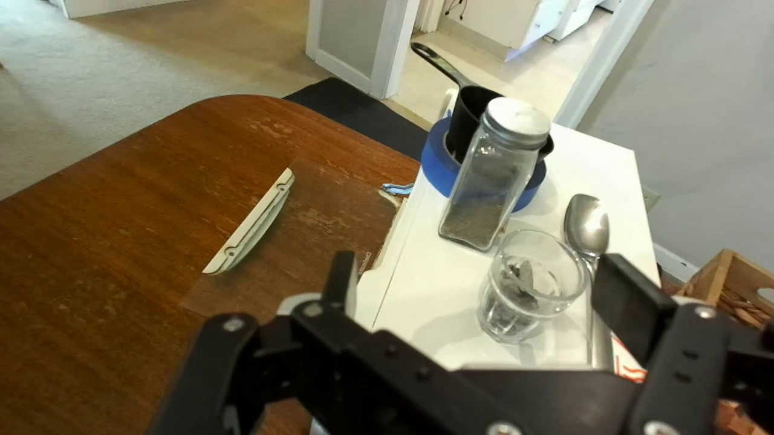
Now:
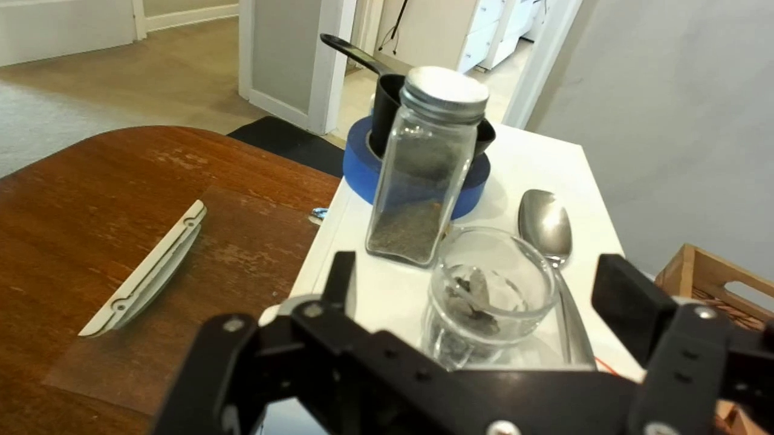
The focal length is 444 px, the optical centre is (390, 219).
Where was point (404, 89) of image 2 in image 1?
[484, 117]
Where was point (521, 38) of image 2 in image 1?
[597, 7]
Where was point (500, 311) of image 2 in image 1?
[540, 294]
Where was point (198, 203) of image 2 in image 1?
[288, 171]
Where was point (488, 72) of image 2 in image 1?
[556, 42]
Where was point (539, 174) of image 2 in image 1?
[590, 177]
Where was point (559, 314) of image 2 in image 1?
[588, 299]
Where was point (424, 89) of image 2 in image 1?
[500, 122]
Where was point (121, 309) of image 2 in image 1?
[231, 255]
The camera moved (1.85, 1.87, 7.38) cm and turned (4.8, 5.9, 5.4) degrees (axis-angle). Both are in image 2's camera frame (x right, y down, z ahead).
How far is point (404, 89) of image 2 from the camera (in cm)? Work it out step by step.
Match in image 1: (484, 117)
Lens distortion: small
Without the rotation = (484, 117) rotated by (-4.8, -5.9, -5.4) degrees = (428, 151)
Parallax in y = 151 - 89 = 62 px
Pixels from centre = 151 - 219 = -68 px
Depth = (focal length * move down - pixels from centre * move ahead) / parallax = (444 * 1.87 - (-68) * 7.38) / 62 = (830.28 - (-501.84)) / 62 = 1332.12 / 62 = 21.5 cm
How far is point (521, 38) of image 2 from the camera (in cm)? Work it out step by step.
Match in image 1: (597, 7)
Lens distortion: small
Without the rotation = (597, 7) rotated by (-4.8, -5.9, -5.4) degrees = (520, 43)
Parallax in y = 43 - 38 = 5 px, too small to triangulate
Depth ~ 463.3 cm
